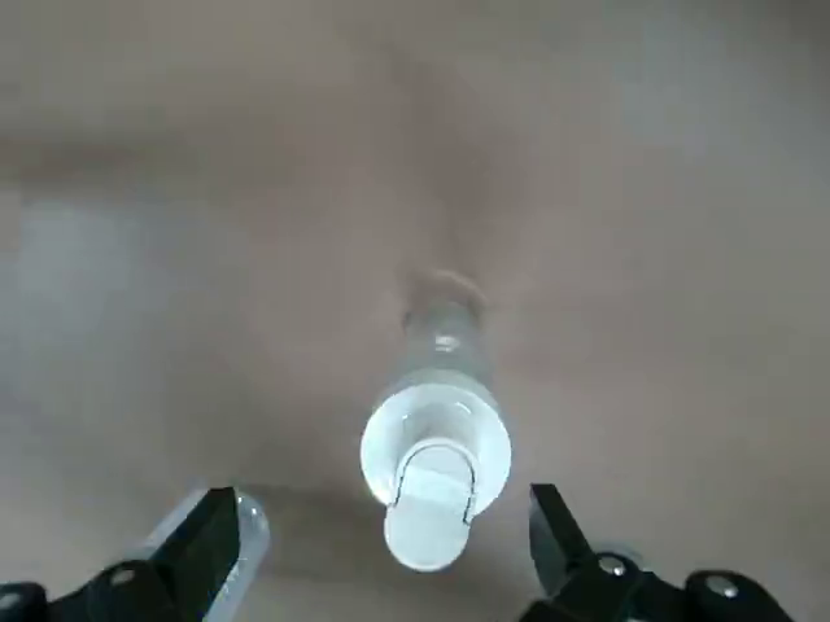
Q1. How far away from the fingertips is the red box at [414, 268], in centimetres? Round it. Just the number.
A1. not in frame

Q2. Give a pixel on the white-capped condiment bottle, and its distance along the optical axis in centimetres.
A2. [436, 447], 17 cm

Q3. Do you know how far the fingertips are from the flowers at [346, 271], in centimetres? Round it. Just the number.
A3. not in view

